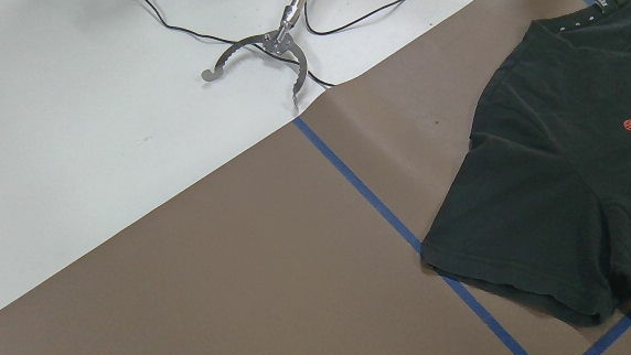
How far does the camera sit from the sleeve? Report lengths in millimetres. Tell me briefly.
The sleeve sits about 519 mm away.
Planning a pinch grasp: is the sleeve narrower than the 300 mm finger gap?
yes
